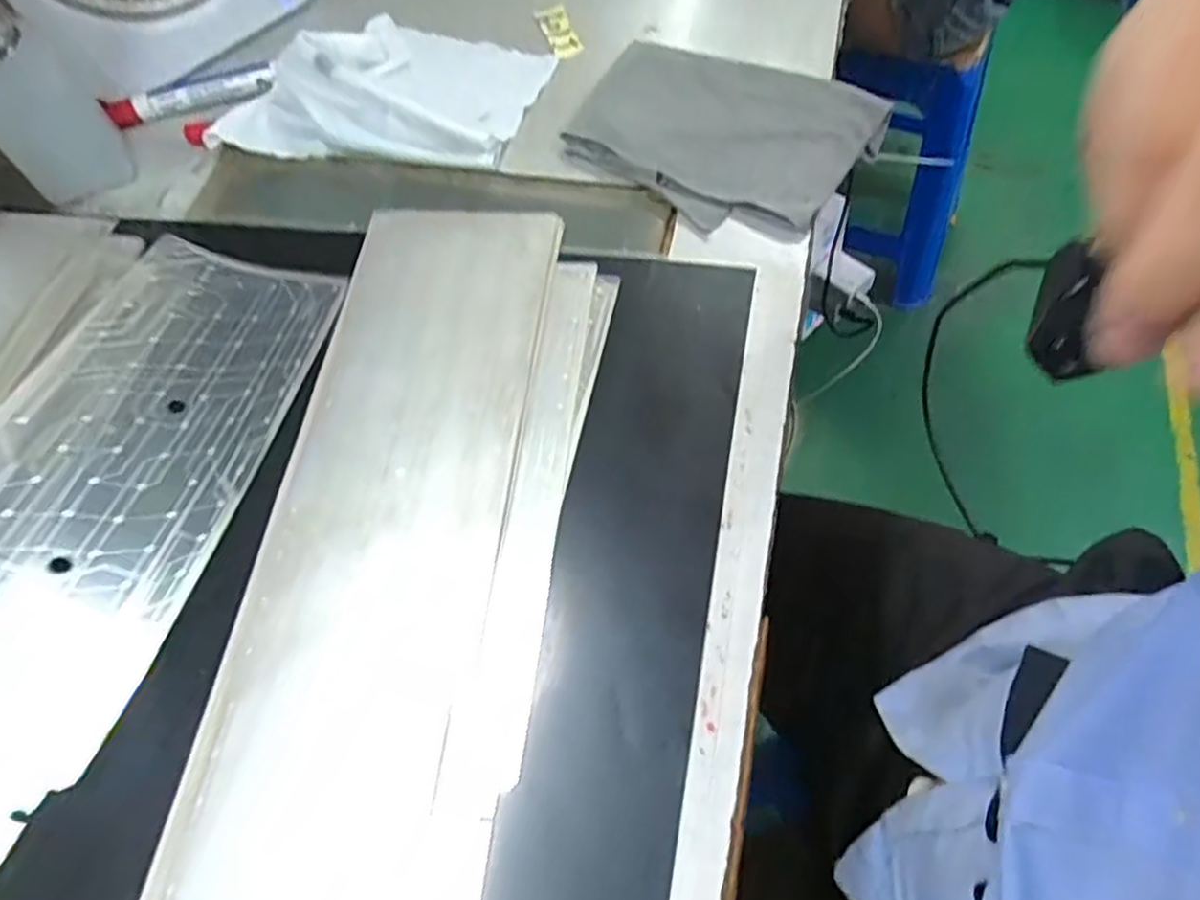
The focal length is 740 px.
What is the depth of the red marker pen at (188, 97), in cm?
49.7
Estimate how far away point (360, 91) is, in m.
0.462
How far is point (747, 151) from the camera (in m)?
0.450
